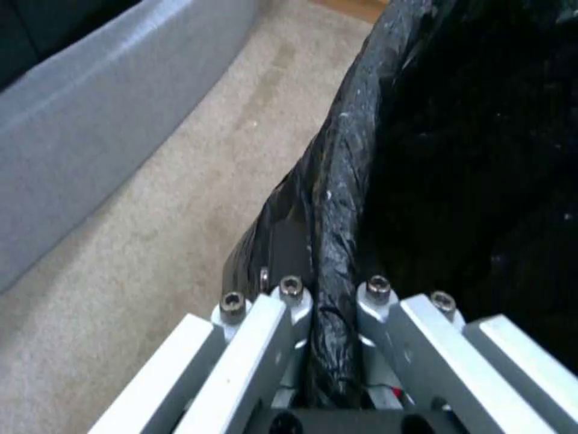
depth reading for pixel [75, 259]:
455 millimeters
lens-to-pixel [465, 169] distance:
207 millimeters
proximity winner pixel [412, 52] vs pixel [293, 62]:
pixel [412, 52]
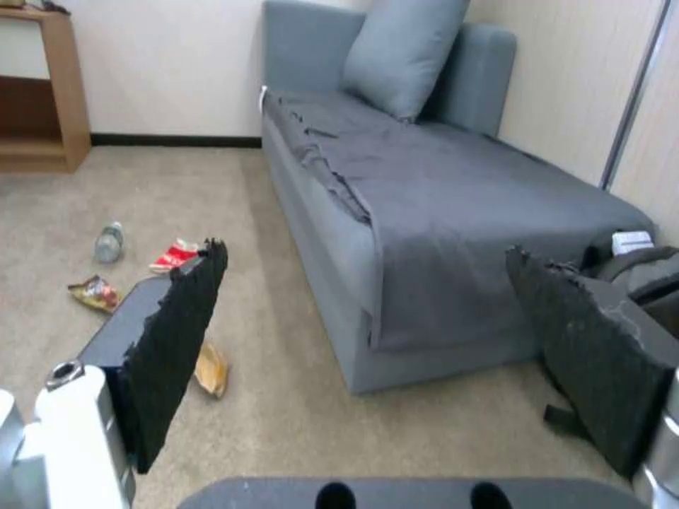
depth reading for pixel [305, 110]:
1194 millimeters
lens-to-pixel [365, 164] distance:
841 millimeters
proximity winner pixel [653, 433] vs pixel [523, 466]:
pixel [653, 433]
